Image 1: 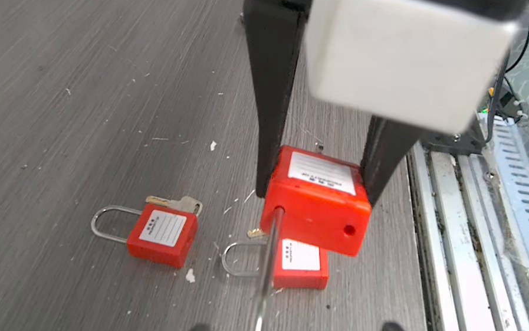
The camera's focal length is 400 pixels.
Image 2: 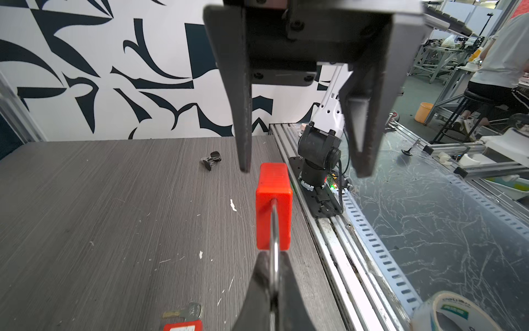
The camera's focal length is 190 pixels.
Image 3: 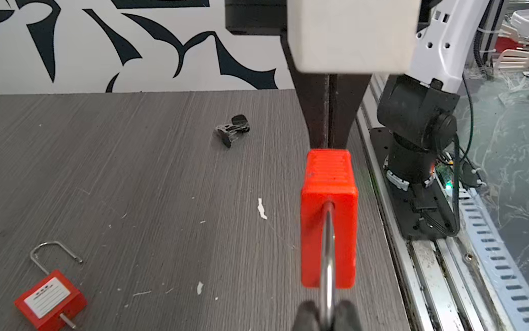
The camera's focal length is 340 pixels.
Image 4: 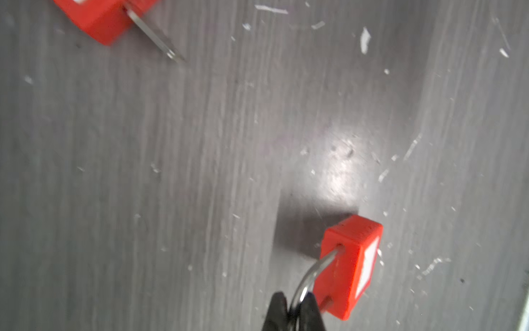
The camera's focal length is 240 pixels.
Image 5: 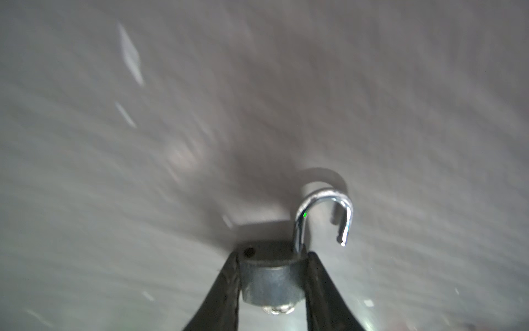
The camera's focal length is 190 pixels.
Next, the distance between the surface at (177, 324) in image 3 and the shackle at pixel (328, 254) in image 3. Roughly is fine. 0.30 meters.
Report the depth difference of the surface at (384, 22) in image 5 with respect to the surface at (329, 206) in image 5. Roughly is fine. -0.03 meters.
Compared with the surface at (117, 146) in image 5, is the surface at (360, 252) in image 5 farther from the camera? Yep.
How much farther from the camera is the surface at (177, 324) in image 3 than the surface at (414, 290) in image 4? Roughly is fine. 0.19 meters.
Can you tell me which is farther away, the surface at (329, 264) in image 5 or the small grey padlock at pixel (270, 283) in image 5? The surface at (329, 264) in image 5.
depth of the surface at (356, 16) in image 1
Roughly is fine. 0.06 meters.
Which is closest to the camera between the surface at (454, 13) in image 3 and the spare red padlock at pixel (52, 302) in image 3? The surface at (454, 13) in image 3.
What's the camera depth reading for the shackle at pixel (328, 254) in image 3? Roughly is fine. 0.10 meters.
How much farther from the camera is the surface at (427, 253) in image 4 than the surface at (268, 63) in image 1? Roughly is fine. 0.03 meters.
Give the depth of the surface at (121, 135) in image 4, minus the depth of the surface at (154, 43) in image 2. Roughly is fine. -0.38 meters.
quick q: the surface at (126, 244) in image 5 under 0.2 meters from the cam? Yep.
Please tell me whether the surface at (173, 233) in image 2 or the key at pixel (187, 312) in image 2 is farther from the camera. The surface at (173, 233) in image 2.
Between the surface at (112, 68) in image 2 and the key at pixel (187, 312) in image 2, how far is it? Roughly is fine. 0.60 meters.
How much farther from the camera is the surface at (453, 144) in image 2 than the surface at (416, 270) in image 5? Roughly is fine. 0.54 meters.
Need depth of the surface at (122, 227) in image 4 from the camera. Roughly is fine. 0.13 meters.
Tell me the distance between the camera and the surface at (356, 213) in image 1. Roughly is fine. 0.14 meters.
